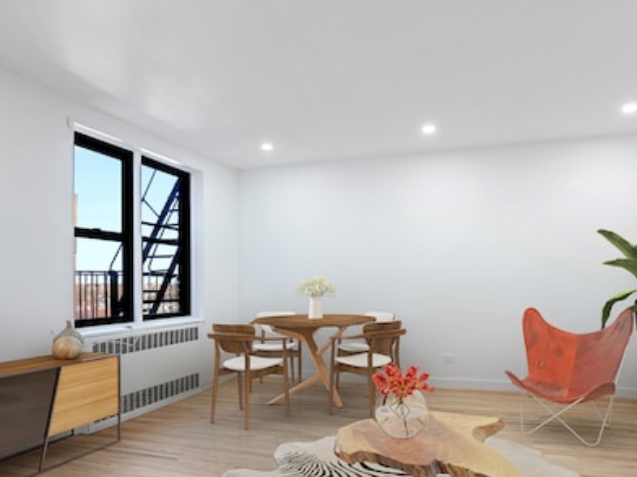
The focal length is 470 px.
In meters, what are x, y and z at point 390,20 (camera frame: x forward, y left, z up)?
(2.87, -0.43, 1.25)

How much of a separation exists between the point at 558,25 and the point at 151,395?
4619mm

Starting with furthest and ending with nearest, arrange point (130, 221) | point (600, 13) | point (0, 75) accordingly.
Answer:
point (130, 221)
point (0, 75)
point (600, 13)

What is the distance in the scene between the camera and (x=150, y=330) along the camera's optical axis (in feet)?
15.9

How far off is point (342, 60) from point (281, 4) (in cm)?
76

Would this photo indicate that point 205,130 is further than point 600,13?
Yes

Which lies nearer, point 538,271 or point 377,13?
point 377,13

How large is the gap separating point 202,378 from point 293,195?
2.57 metres

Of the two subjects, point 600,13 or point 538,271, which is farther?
point 538,271

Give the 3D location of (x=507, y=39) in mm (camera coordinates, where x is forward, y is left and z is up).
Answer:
(3048, -1206, 1242)

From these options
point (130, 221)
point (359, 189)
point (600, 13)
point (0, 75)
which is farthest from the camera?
point (359, 189)

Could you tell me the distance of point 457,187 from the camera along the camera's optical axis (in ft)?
18.1

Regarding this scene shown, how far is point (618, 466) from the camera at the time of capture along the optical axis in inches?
114

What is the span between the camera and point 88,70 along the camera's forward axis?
12.0 feet

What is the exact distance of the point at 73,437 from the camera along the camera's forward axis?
12.7ft

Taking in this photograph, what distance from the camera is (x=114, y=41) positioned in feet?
10.6

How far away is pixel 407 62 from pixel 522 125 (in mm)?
1908

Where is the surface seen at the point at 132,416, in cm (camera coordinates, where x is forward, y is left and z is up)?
(445, 176, -171)

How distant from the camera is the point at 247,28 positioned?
3.02 metres

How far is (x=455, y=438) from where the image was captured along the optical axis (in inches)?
78.1

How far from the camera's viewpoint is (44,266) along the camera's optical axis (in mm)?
3882

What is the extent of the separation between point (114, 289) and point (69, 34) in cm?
246

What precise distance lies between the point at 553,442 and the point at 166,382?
12.4ft
